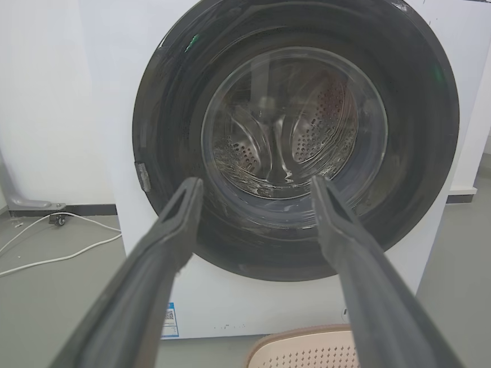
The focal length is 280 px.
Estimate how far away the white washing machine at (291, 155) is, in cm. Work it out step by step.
Actual size ≈ 54.5 cm
Opposite edges: (107, 155), (456, 155)
Size in pixels = 456 − 107 = 349 px
Depth = focal length × actual size / size in pixels = 280 × 54.5 / 349 = 43.7 cm
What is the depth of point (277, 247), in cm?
49.1
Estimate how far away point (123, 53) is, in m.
0.382
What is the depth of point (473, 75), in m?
0.429
